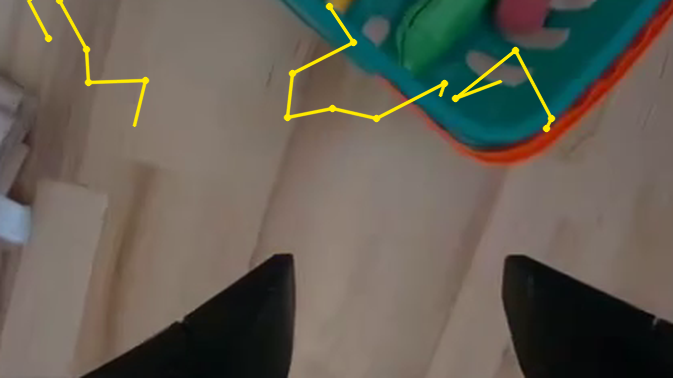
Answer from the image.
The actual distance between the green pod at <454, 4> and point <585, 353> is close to 10in.
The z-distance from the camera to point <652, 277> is 14in.
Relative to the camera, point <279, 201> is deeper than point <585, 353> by 10in.
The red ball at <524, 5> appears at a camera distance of 11in.
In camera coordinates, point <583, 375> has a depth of 3in.
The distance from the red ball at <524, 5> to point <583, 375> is 10in.
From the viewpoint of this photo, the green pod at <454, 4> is 11in away.
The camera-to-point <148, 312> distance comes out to 13in.
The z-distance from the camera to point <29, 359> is 13in.
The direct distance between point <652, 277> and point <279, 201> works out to 10in.
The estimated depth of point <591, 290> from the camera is 3in.
